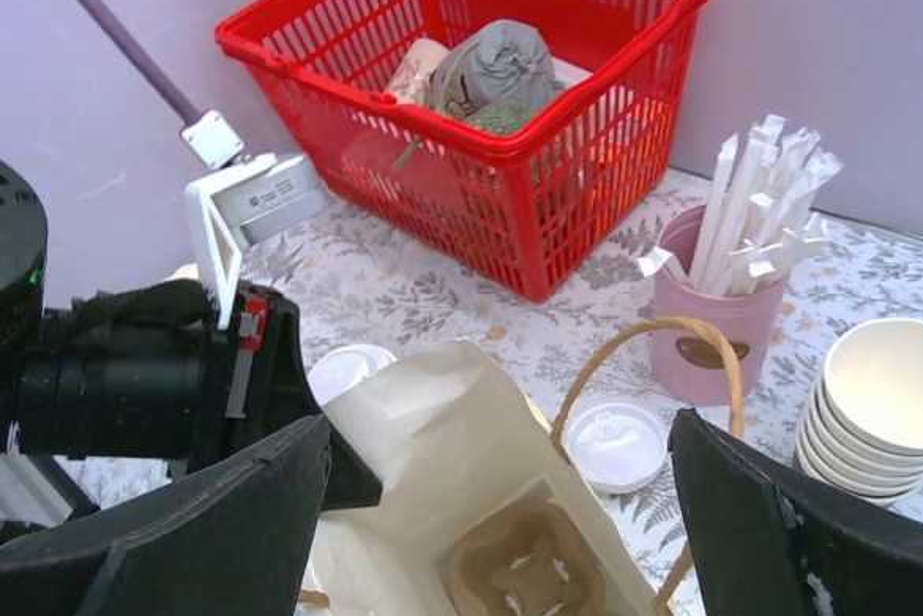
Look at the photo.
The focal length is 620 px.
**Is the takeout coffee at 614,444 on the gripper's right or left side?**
right

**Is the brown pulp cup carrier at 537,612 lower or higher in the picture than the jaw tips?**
Lower.

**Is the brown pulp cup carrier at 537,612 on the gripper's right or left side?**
right

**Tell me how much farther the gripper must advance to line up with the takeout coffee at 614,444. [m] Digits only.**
0.214

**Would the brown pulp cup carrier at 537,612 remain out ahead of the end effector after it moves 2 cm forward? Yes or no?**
Yes.

